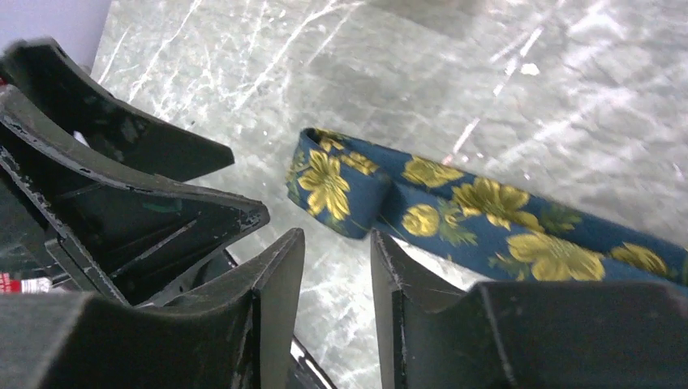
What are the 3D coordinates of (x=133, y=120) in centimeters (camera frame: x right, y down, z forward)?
(-13.2, -4.4, 21.3)

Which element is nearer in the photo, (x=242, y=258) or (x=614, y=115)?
(x=614, y=115)

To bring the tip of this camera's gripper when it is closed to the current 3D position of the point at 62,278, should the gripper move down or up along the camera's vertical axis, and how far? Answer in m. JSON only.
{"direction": "down", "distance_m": 0.020}

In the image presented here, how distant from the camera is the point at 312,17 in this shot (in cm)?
28.1

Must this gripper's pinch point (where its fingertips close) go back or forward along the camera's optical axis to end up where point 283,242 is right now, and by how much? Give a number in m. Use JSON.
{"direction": "back", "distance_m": 0.027}

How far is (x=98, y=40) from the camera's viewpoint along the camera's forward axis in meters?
0.505

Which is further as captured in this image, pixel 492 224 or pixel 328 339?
pixel 328 339

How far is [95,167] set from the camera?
0.131 m

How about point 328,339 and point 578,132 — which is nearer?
point 578,132

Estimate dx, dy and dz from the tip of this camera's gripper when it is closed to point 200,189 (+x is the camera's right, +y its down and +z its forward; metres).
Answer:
(-0.067, -0.020, 0.021)

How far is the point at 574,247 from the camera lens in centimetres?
17.3

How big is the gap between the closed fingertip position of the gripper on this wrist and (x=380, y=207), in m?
0.062

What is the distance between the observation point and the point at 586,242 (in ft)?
0.581

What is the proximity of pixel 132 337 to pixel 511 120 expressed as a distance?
0.209 meters

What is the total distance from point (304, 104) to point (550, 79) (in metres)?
0.175

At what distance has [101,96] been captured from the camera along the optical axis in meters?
0.199

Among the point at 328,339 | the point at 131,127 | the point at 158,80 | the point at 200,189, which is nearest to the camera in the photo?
the point at 200,189

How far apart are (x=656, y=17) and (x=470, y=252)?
0.146 metres

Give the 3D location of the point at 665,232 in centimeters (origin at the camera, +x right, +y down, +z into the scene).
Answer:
(15.0, 1.9, 16.6)

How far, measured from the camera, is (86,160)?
0.427 feet

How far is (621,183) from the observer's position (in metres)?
0.175

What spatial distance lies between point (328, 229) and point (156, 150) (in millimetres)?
130

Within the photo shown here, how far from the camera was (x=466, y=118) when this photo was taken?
0.709ft

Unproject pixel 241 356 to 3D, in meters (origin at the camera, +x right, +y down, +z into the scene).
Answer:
(-0.022, 0.033, 0.070)

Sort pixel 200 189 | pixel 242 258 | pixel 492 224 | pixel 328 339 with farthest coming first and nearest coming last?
pixel 242 258 > pixel 328 339 > pixel 492 224 > pixel 200 189

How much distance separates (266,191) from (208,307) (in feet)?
0.811

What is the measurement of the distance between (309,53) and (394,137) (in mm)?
106
